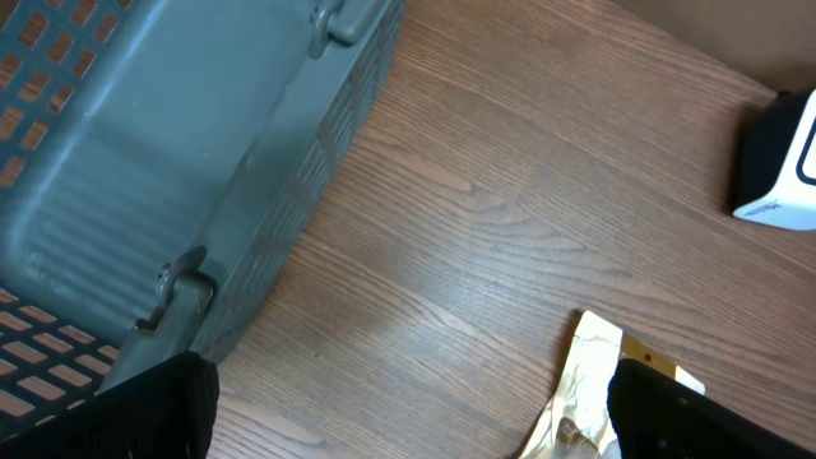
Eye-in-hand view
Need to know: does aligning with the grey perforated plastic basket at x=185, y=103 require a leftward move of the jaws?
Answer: yes
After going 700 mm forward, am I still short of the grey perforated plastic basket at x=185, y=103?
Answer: no
